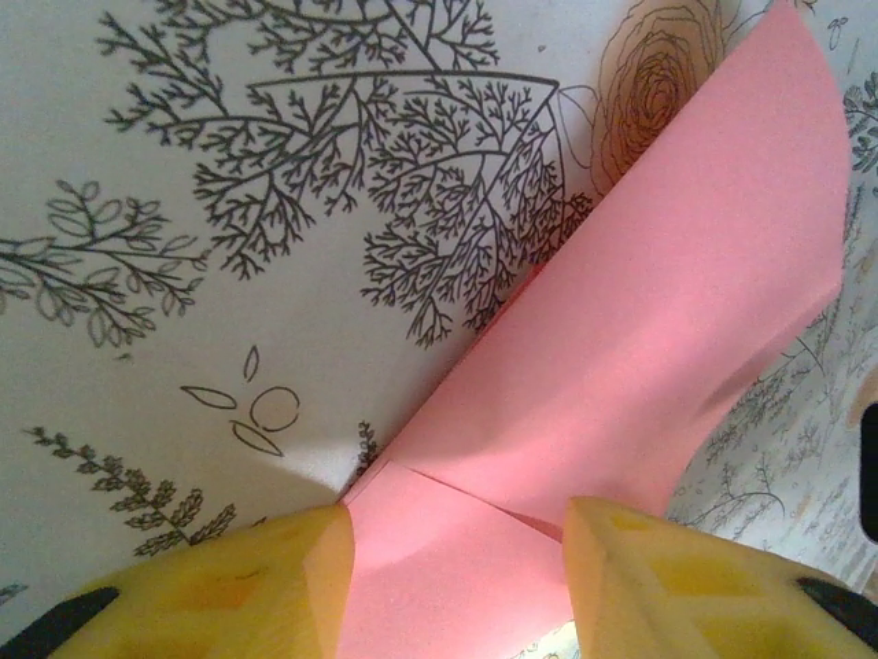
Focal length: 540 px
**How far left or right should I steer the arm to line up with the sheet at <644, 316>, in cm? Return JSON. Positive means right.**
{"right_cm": 4}

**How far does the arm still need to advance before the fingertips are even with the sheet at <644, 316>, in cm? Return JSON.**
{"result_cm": 3}

